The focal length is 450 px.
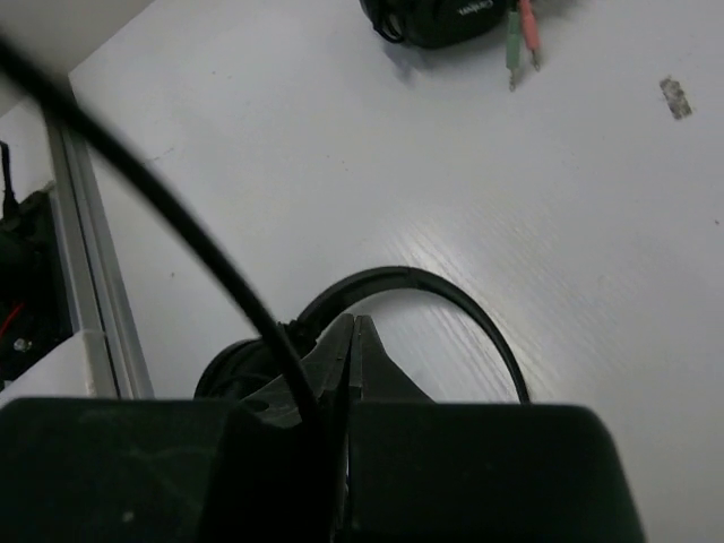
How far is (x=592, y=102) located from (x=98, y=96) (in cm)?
52.3

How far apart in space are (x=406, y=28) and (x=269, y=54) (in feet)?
0.54

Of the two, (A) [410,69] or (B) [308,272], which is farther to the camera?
(A) [410,69]

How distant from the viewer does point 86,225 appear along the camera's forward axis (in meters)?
0.43

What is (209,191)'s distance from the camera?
375 mm

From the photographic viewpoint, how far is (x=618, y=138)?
26.0cm

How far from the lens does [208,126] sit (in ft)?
1.35

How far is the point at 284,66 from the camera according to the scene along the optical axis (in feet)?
1.33

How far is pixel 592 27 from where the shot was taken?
0.978 ft

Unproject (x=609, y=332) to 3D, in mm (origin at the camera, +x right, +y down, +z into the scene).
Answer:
(120, 32, 223)

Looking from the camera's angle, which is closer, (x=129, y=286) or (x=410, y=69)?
(x=410, y=69)

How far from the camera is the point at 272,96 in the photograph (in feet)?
1.29

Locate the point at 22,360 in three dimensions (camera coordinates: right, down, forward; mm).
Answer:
(-294, 77, 369)

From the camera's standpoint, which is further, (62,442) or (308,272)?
(308,272)

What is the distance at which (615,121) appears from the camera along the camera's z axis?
26.5cm

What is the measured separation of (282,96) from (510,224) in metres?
0.24

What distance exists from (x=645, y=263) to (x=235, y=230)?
27.6 centimetres
